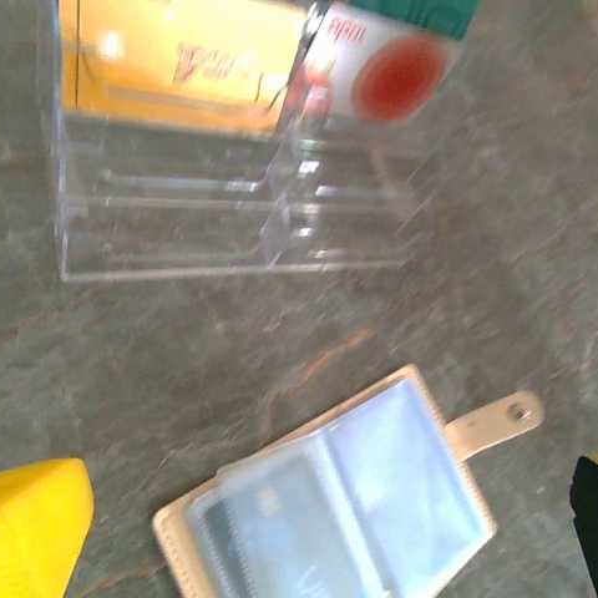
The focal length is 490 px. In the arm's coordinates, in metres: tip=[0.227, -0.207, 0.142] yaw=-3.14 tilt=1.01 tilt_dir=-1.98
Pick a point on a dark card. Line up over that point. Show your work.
Dark card: pixel (268, 530)
Spot straight below the gripper: (158, 504)
Gap right in the image ≈ 0.045 m
Gap up in the image ≈ -0.009 m
Image right, in the arm's axes = (cos(yaw), sin(yaw)) = (cos(-3.14), sin(-3.14)) = (-1.000, -0.002)
Image up, in the arm's axes = (-sin(yaw), cos(yaw)) = (0.002, -1.000)
Move = gap right * image right + gap up * image up = 0.045 * (-1.000, -0.002) + (-0.009) * (0.002, -1.000) = (-0.045, 0.009) m
Target = tip + move = (0.227, -0.207) + (-0.045, 0.009) = (0.182, -0.198) m
Length of the move = sqrt((-0.045)^2 + 0.009^2) = 0.046 m
Lined up already (within 0.02 m)? 0.046 >= 0.02, so no
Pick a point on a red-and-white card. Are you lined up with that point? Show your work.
Red-and-white card: pixel (390, 69)
Spot straight below the gripper: (158, 504)
Gap right in the image ≈ 0.068 m
Gap up in the image ≈ 0.204 m
Image right, in the arm's axes = (cos(yaw), sin(yaw)) = (cos(-3.14), sin(-3.14)) = (-1.000, -0.002)
Image up, in the arm's axes = (-sin(yaw), cos(yaw)) = (0.002, -1.000)
Move = gap right * image right + gap up * image up = 0.068 * (-1.000, -0.002) + 0.204 * (0.002, -1.000) = (-0.068, -0.204) m
Target = tip + move = (0.227, -0.207) + (-0.068, -0.204) = (0.159, -0.411) m
Length of the move = sqrt((-0.068)^2 + (-0.204)^2) = 0.215 m
Lined up (within 0.02 m)? 0.215 >= 0.02, so no
